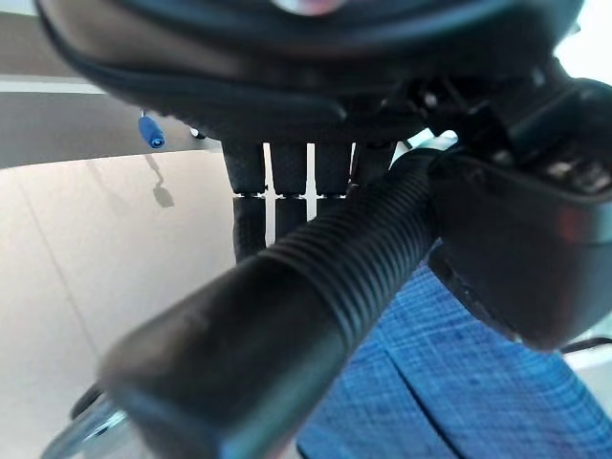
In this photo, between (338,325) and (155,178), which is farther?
(155,178)

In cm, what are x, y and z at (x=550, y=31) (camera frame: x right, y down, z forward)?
(3.7, -3.3, 4.6)

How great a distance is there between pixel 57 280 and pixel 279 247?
733 mm

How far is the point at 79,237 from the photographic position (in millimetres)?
633

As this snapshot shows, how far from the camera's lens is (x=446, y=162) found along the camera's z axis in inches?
2.41

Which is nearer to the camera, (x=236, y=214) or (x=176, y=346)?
(x=176, y=346)

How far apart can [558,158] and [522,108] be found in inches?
0.41

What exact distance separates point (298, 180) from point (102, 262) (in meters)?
0.694

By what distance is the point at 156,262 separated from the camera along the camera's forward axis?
2.290 feet

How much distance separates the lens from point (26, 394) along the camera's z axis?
0.473 metres

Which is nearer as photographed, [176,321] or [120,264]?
[176,321]

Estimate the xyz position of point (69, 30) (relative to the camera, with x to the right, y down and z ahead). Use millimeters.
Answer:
(-43, -36, 49)

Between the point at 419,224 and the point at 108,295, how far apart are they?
729 millimetres

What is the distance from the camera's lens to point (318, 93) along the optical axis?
59 mm

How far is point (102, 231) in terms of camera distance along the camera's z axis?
0.664 meters

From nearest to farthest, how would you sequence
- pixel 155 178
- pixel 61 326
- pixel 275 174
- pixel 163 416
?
pixel 163 416 < pixel 275 174 < pixel 61 326 < pixel 155 178

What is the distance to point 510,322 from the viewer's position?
6.5 cm

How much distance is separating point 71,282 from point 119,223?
16.7 centimetres

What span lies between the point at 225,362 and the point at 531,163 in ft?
0.202

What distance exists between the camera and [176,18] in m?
0.048

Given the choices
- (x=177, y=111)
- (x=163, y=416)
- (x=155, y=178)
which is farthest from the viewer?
(x=155, y=178)

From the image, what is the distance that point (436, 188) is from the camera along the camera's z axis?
2.63 inches

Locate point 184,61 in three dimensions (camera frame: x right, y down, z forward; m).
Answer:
(-0.025, -0.032, 0.053)
